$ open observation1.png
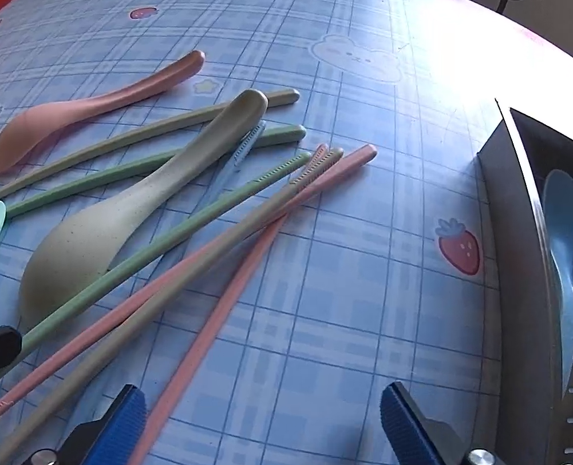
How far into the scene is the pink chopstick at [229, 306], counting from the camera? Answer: 5.2 inches.
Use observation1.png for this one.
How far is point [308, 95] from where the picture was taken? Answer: About 7.8 inches.
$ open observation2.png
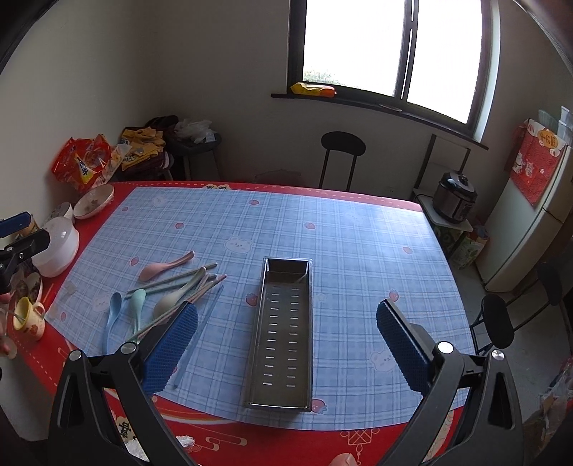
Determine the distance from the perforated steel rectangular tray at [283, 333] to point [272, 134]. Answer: Approximately 46.9 inches.
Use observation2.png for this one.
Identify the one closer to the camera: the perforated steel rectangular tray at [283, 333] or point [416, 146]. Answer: Looks like the perforated steel rectangular tray at [283, 333].
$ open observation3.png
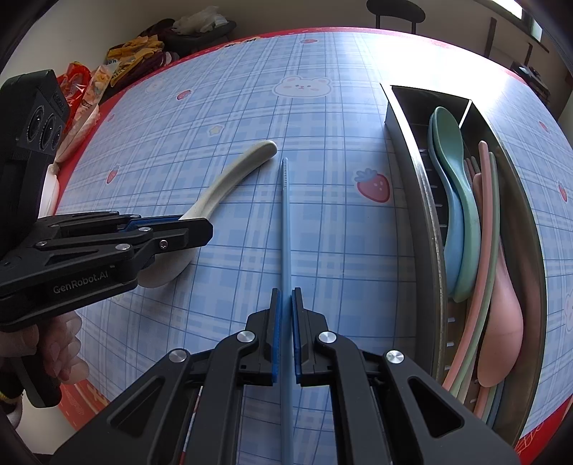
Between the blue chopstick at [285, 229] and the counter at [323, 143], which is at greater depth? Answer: I think the counter.
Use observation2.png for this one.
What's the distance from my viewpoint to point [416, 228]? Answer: It's about 22.9 inches away.
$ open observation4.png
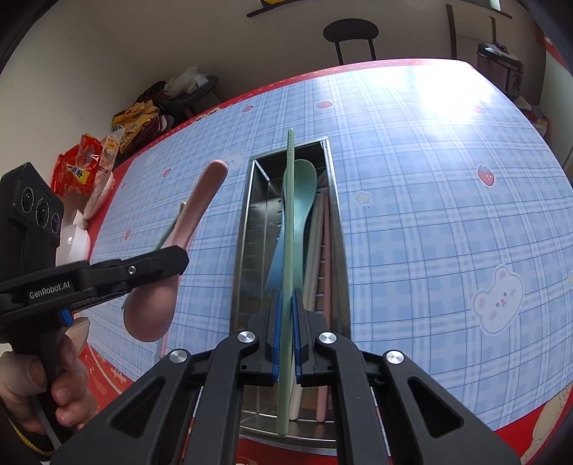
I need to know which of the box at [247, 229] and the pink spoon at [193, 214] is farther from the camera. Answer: It's the box.
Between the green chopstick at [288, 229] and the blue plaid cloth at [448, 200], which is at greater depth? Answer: It would be the blue plaid cloth.
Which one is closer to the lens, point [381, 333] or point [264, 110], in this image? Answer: Point [381, 333] is closest.
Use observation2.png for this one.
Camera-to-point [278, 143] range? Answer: Looks like 50.3 inches.
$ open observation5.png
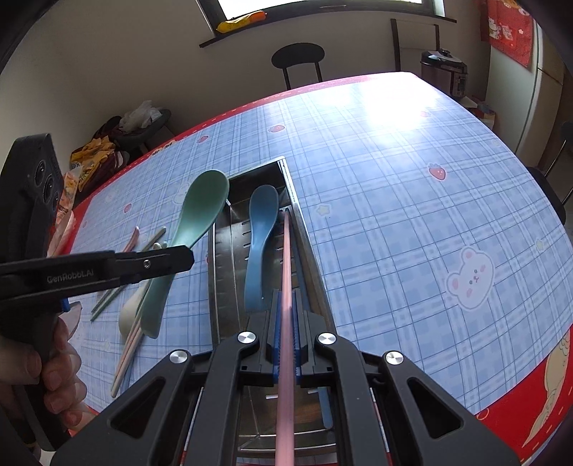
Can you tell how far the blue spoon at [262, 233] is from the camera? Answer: I'd say 8.7 inches.
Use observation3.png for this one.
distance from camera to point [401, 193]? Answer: It's 5.5 inches away.
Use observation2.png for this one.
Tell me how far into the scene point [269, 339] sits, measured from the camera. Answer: Close to 14.0 inches.
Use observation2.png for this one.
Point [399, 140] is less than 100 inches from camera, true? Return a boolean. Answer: True
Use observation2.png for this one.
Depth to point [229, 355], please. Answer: I'd say 13.0 inches.
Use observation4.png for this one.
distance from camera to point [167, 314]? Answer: Approximately 4.9 inches.
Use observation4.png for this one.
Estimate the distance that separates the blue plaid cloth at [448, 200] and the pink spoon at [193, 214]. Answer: Approximately 9.2 inches.
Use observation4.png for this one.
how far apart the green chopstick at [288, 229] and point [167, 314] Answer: Best guess: 3.9 inches.
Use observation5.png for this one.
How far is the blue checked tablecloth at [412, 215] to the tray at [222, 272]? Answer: They're about 8.1 inches apart.
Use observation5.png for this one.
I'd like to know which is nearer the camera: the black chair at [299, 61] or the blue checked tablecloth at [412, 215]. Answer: That would be the blue checked tablecloth.
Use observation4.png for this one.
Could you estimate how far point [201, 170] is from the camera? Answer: 14.3 inches from the camera.
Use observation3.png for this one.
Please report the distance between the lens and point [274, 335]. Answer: It's about 3.3 inches away.
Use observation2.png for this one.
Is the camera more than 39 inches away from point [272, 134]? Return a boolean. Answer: True
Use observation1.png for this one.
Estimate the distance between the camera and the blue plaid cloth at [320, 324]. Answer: Estimated at 5.2 inches.
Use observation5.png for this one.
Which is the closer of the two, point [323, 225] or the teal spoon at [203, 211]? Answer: The teal spoon at [203, 211] is closest.
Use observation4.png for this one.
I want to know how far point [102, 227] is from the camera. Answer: Somewhere near 19.3 inches.
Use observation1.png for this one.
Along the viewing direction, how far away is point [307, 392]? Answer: Roughly 4.7 inches.
